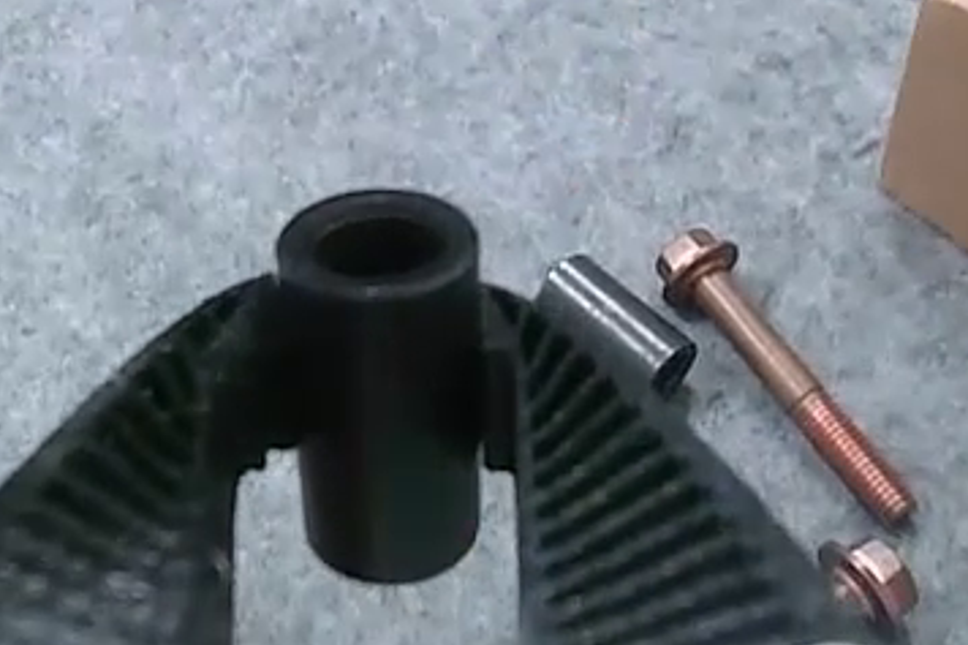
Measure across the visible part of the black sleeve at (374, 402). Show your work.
Physical size ≈ 4.2 cm
Opposite edges: (368, 192), (381, 583)
Size in pixels = √((381 − 368)² + (583 − 192)²) = 391 px
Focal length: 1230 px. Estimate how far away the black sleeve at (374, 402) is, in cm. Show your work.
Distance = focal length × physical size ÷ size in pixels = 1230 × 4.2 ÷ 391 = 13.2 cm
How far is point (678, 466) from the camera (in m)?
0.104
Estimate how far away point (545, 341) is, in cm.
12.4
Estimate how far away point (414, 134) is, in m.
0.323
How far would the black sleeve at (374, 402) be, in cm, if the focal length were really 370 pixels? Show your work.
Distance = focal length × physical size ÷ size in pixels = 370 × 4.2 ÷ 391 = 4.0 cm
